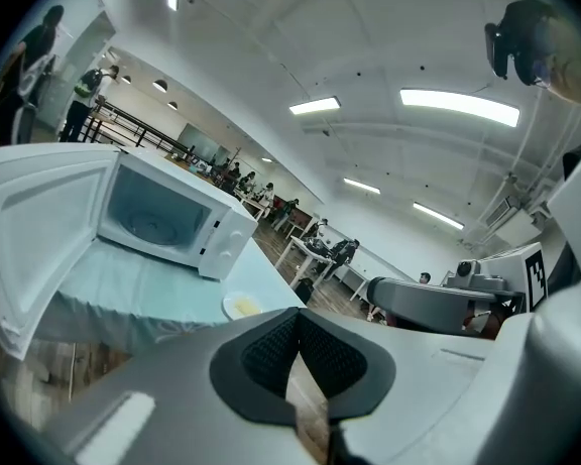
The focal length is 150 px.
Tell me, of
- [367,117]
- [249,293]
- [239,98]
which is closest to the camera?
[249,293]

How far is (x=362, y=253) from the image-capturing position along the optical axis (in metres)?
4.37

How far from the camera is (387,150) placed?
266.2 cm

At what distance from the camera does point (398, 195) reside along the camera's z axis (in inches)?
145.35

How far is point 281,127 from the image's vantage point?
3604 millimetres

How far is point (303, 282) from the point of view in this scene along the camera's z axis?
2.39 metres

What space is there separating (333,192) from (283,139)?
9.064 ft

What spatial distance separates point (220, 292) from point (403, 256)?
15.131 ft

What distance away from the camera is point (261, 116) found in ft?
10.56

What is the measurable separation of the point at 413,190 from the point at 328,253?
9.400ft

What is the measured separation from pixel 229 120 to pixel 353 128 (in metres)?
2.81

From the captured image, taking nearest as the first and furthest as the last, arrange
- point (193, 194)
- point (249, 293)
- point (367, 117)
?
1. point (193, 194)
2. point (249, 293)
3. point (367, 117)

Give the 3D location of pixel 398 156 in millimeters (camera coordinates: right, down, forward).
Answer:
(2272, -1620, 2579)

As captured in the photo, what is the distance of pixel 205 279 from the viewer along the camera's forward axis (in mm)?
459

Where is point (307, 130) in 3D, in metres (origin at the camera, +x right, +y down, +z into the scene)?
(0.441, -2.888, 3.813)

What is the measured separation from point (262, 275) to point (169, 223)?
18.60 inches

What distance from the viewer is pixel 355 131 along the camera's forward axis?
2.81 m

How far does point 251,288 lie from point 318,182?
509.1cm

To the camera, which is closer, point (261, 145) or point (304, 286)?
point (304, 286)

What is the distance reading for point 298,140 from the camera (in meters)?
4.04

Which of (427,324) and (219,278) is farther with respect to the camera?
(219,278)

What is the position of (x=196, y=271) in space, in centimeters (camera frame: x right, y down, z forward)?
(-31.8, 13.1, 46.1)

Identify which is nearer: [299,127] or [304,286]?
[304,286]
